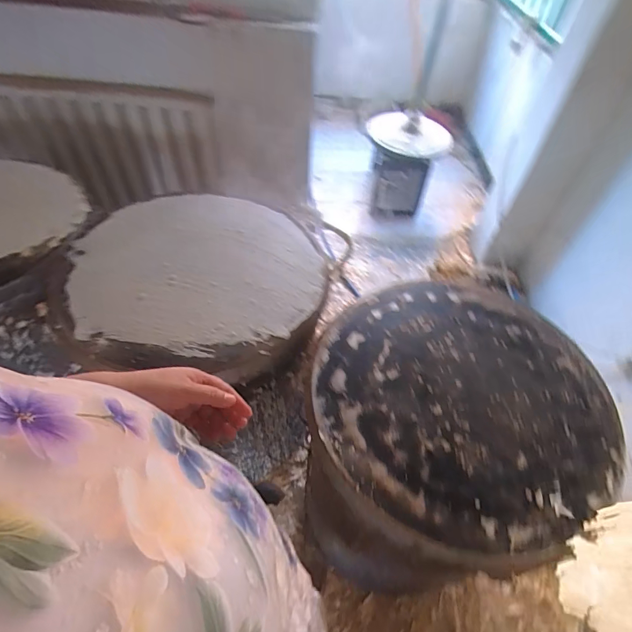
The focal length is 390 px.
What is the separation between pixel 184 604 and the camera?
20.2 centimetres

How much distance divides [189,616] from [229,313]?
26.14 inches

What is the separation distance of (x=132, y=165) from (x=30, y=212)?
106.1 cm

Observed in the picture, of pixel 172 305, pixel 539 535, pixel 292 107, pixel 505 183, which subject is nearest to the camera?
pixel 539 535

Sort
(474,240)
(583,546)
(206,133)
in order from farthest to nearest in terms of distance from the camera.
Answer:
(474,240), (206,133), (583,546)

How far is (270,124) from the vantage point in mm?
1395

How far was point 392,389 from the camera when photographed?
718 mm

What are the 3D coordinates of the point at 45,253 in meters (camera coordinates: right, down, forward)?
(-0.626, -0.140, 0.953)

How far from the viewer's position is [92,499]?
21.3cm

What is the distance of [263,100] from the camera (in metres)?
1.342

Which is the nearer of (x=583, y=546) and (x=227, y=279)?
(x=583, y=546)

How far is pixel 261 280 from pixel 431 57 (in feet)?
4.153

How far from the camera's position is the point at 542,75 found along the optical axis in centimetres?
136.4

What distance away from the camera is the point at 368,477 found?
2.030 ft

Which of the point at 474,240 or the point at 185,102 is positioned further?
the point at 474,240

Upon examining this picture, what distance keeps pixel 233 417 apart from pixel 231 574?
25.8 cm

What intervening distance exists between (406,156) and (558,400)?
1620mm

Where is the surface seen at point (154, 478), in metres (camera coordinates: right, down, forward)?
(-0.110, 0.112, 0.265)

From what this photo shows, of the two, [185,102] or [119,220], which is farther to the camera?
[185,102]

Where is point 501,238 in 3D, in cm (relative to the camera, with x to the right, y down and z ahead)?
(89.1, -36.5, 187.9)

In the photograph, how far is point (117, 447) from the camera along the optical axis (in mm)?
257

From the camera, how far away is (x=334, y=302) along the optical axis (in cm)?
194.8

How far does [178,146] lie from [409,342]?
1.514 metres
